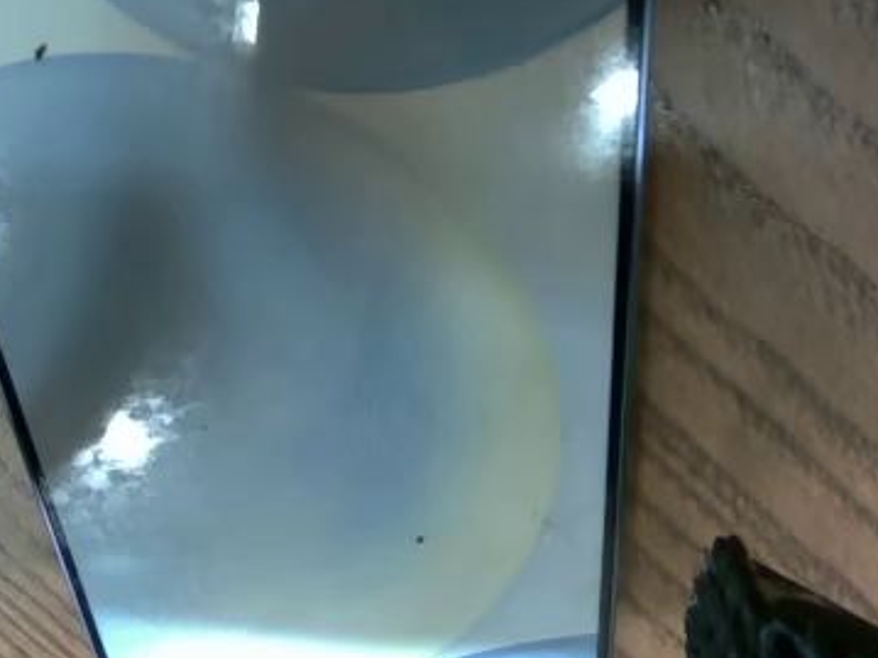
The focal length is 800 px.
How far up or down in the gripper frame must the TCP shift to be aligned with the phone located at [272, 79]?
58 millimeters up
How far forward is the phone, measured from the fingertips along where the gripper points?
roughly 8 millimeters
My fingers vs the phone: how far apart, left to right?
4 millimeters to the left
